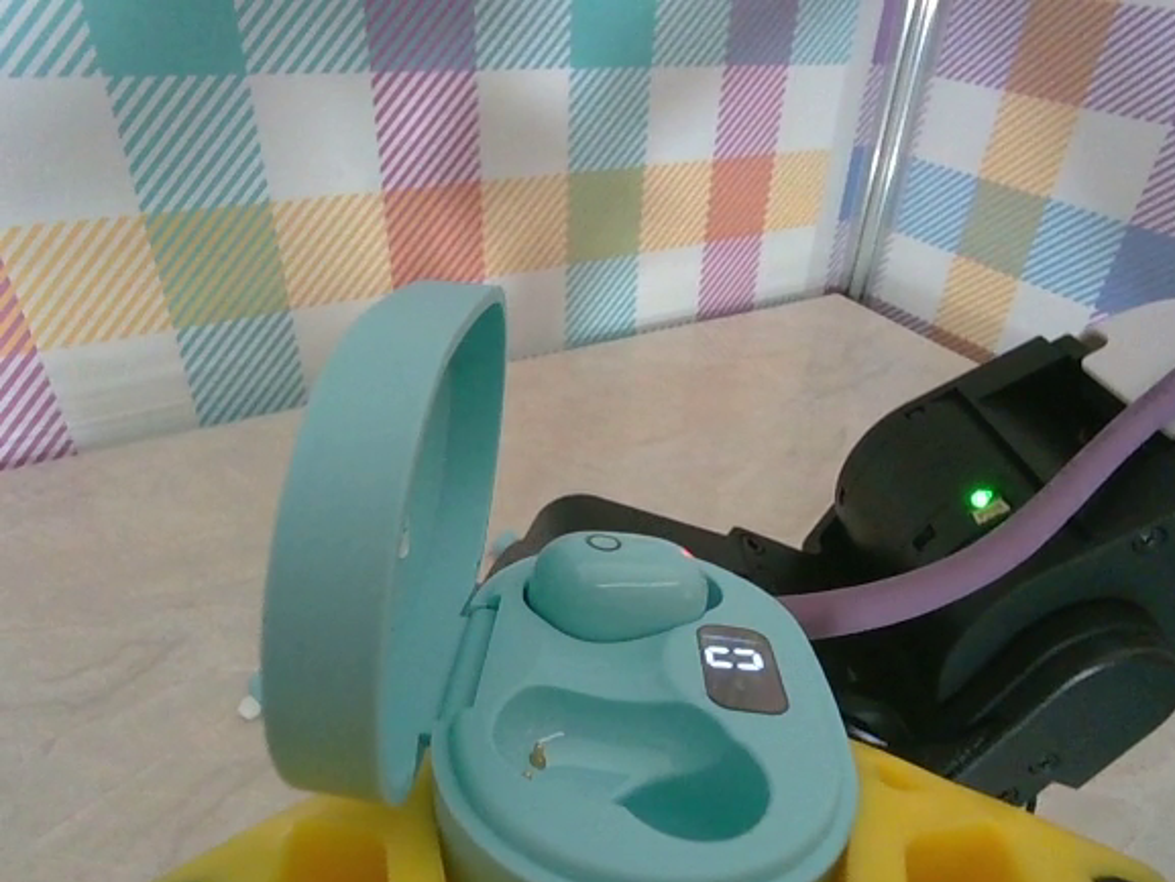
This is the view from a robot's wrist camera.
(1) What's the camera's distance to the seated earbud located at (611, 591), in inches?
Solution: 3.4 in
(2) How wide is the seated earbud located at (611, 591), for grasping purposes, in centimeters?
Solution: 1.2 cm
